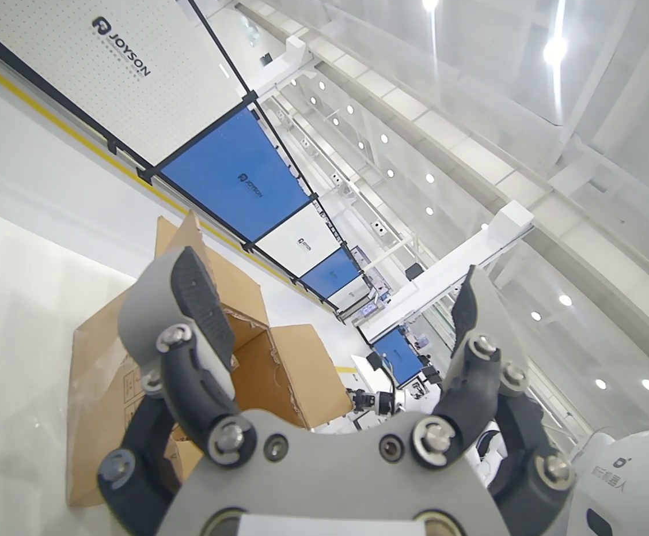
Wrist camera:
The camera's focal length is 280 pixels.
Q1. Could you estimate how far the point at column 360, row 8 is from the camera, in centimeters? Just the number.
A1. 581.0

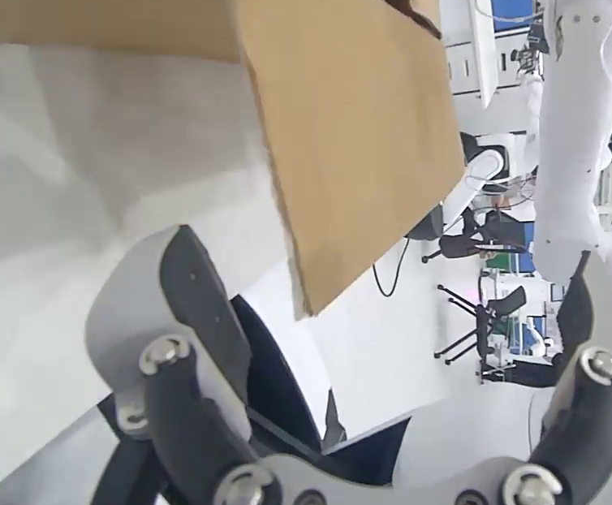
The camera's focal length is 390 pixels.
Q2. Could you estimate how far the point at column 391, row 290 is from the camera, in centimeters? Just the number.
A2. 240.3

